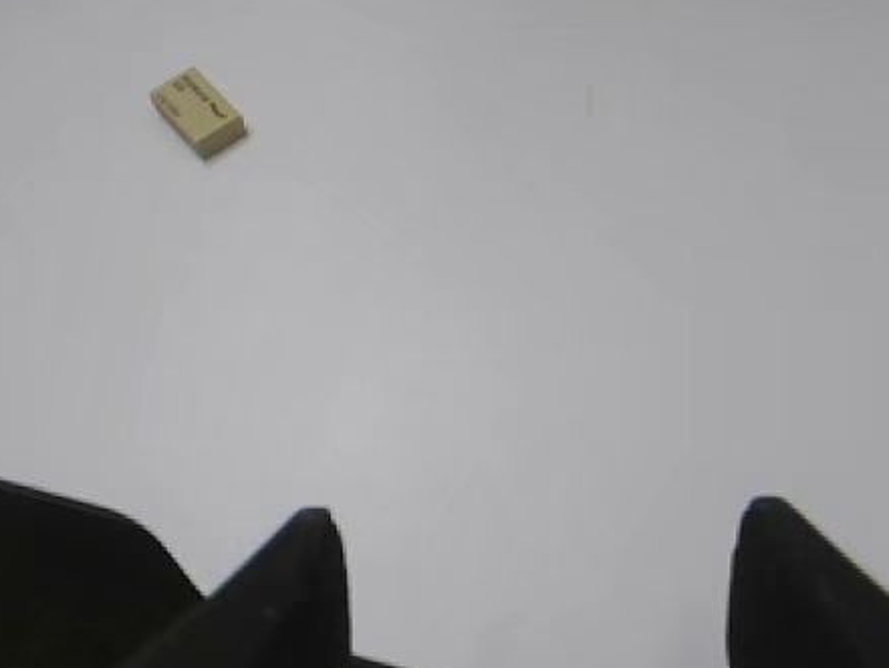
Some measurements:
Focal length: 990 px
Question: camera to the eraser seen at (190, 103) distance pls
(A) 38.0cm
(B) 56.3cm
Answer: A

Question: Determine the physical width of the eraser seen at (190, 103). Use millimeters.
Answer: 21mm

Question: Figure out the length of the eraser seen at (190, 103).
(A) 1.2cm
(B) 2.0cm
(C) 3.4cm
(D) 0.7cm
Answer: C

